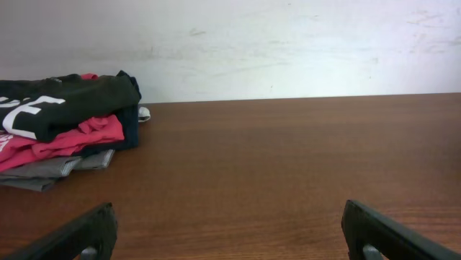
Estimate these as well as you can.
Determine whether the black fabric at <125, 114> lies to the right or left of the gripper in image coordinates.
left

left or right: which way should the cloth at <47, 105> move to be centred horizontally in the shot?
right

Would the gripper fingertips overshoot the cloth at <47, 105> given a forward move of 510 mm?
yes

